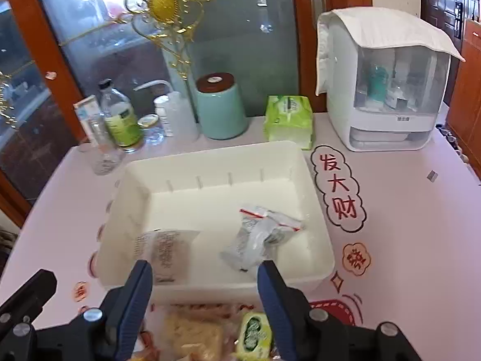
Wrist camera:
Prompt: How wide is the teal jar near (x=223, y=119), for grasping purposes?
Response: About 10.1 cm, judging by the image.

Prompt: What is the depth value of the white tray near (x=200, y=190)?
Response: The camera is 47.5 cm from the white tray near (x=200, y=190).

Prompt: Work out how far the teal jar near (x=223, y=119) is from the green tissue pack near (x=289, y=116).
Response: About 14.4 cm, straight-line.

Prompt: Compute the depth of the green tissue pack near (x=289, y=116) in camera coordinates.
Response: It's 46.5 cm away.

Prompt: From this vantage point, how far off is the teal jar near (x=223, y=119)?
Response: It's 52.7 cm away.

